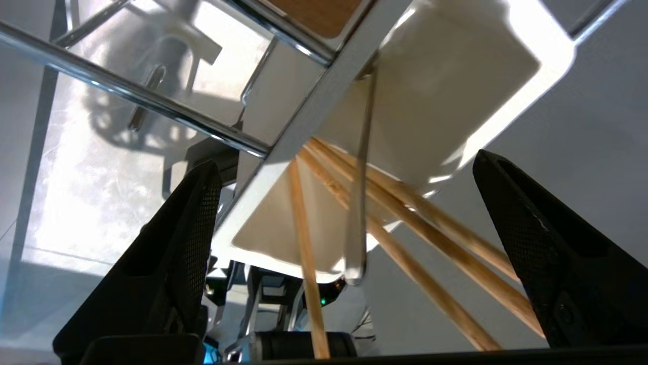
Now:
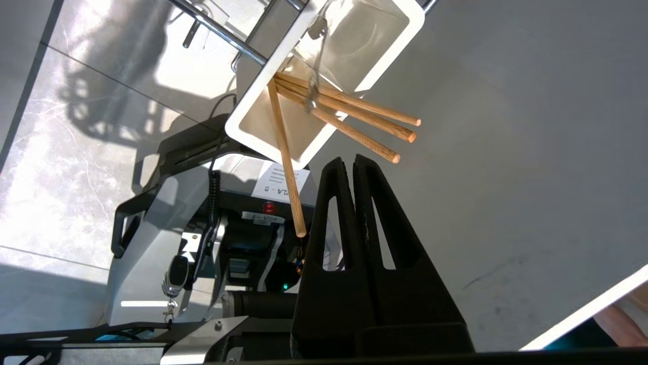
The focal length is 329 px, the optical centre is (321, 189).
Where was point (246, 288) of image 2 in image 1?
[280, 306]
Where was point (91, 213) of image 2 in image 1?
[125, 220]
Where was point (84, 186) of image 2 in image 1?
[115, 194]
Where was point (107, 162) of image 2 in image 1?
[135, 171]
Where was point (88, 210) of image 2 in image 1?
[121, 217]
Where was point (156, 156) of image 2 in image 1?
[184, 163]
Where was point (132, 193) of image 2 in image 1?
[163, 200]
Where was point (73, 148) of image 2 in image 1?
[100, 157]
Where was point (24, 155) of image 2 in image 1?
[54, 166]
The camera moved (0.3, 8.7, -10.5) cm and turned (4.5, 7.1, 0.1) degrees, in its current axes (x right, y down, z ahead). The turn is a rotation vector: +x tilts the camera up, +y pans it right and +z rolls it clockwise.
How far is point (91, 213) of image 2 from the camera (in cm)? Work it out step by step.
In image 1: (125, 220)
Lens distortion: small
Without the rotation = (125, 220) rotated by (-4.5, -7.1, -0.1) degrees = (62, 251)
Disparity in y = 251 - 213 = 38 px
Pixels from centre = 251 - 189 = 62 px
Depth = (focal length * move down - pixels from centre * move ahead) / disparity = (329 * 8.7 - 62 * (-10.5)) / 38 = (2862.3 - (-651)) / 38 = 3513.3 / 38 = 92.5 cm
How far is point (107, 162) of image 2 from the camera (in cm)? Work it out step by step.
In image 1: (135, 171)
Lens distortion: small
Without the rotation = (135, 171) rotated by (-4.5, -7.1, -0.1) degrees = (77, 197)
Disparity in y = 197 - 162 = 35 px
Pixels from centre = 197 - 189 = 8 px
Depth = (focal length * move down - pixels from centre * move ahead) / disparity = (329 * 8.7 - 8 * (-10.5)) / 35 = (2862.3 - (-84)) / 35 = 2946.3 / 35 = 84.2 cm
